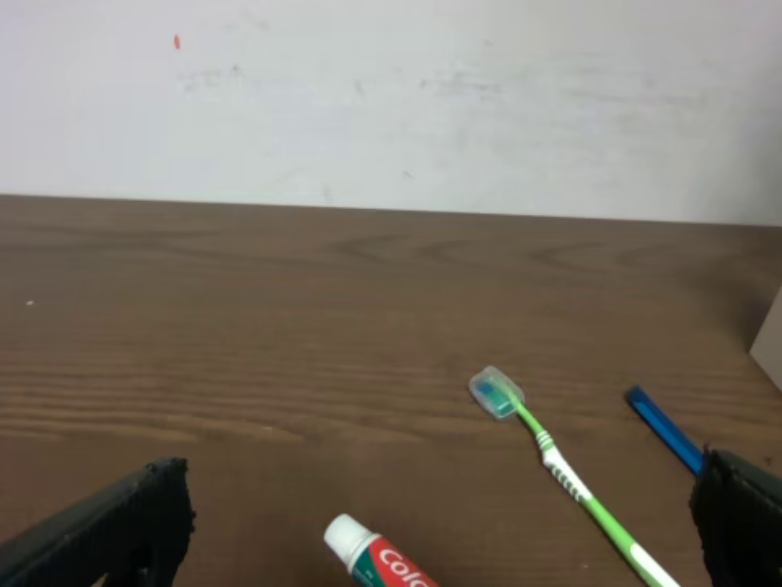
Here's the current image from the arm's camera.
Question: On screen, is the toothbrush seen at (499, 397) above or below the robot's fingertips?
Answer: above

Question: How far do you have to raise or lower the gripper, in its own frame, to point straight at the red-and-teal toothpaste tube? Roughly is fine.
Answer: down 135 millimeters

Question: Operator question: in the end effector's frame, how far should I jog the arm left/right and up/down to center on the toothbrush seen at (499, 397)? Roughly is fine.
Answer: right 44 millimeters, then down 140 millimeters

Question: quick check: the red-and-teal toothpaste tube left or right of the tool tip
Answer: left

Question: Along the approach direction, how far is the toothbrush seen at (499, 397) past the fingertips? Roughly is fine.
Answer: 211 millimeters

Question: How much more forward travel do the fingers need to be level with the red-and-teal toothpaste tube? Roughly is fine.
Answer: 91 millimeters

